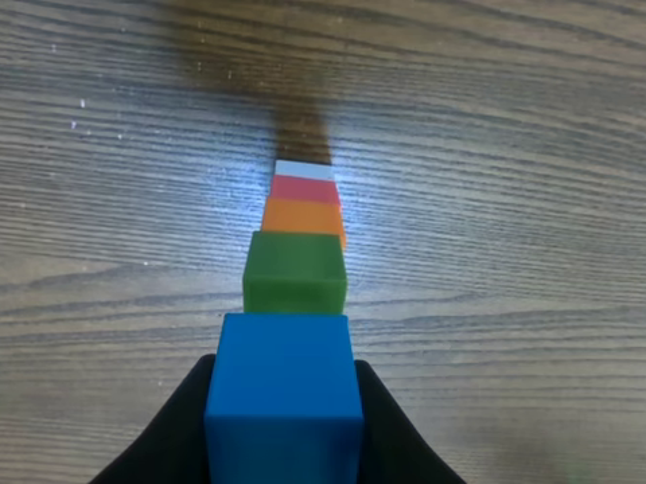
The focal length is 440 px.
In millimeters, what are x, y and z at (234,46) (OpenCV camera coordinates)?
(-36, -79, 176)

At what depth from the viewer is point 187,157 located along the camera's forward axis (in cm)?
19.4

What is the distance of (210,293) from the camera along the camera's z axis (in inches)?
8.94

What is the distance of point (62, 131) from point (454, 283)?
20.1cm

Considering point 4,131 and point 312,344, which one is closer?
point 312,344

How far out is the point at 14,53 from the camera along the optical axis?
170 millimetres

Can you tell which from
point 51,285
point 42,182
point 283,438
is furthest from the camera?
point 51,285

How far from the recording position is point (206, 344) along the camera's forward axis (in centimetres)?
24.1

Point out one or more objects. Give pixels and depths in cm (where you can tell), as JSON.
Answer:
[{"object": "blue cube", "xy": [284, 390], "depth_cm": 7.4}, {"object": "green cube", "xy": [295, 273], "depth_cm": 10.6}, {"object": "white cube", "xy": [304, 170]}, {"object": "orange cube", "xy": [302, 214], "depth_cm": 13.6}]

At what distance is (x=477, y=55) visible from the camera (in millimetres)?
186

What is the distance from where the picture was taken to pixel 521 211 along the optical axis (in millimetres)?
218

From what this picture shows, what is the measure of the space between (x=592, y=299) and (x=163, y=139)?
0.232m

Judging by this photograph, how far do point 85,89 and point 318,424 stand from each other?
174 mm

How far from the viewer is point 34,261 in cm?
21.1

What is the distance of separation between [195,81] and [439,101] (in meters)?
0.103

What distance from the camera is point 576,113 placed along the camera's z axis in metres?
0.200

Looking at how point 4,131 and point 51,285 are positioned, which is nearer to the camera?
point 4,131

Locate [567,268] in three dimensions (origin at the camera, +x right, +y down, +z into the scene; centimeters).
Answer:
(12.3, 1.3, 23.4)
